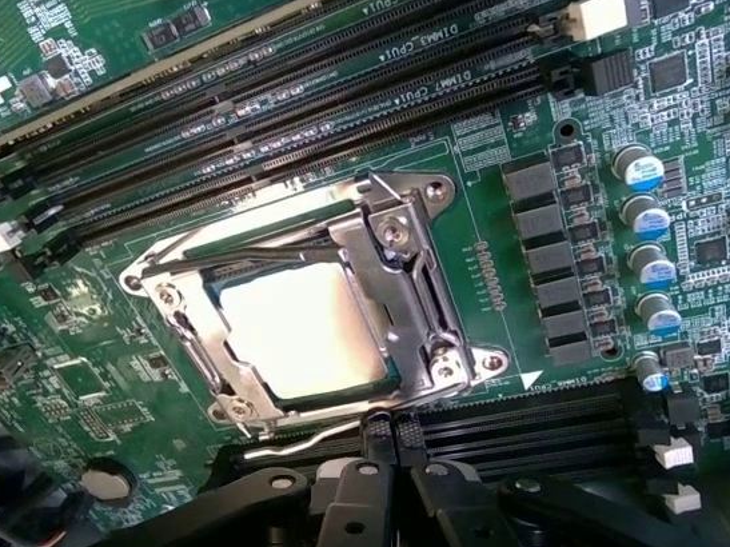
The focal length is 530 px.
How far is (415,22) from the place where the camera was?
110 millimetres

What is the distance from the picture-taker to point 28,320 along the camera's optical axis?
17.1cm

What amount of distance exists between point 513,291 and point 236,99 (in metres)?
0.086

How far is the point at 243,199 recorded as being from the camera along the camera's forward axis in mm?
137

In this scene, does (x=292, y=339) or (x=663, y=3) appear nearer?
(x=663, y=3)

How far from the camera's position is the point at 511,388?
16.0 centimetres

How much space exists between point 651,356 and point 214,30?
141 millimetres

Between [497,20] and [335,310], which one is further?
[335,310]

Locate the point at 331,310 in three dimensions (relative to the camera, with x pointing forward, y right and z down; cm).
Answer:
(14.3, -0.9, 1.0)

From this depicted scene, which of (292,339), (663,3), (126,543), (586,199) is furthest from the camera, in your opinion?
(292,339)

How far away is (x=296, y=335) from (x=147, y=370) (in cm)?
6.2

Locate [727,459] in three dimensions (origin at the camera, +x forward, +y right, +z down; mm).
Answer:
(165, 112, 58)

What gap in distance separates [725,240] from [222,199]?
12.5cm

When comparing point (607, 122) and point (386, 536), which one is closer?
point (386, 536)

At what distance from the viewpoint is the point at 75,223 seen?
146 mm

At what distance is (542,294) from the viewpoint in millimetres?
135

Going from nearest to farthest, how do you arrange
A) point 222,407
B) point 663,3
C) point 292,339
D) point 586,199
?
point 663,3 < point 586,199 < point 292,339 < point 222,407

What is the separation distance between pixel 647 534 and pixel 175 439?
0.160 m

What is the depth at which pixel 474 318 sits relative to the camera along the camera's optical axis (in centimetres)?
14.8

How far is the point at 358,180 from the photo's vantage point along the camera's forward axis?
4.94 inches

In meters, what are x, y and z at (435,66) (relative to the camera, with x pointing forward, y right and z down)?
(0.113, 0.015, -0.045)

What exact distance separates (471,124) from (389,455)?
0.078 meters

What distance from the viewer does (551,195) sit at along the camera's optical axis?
0.124 meters
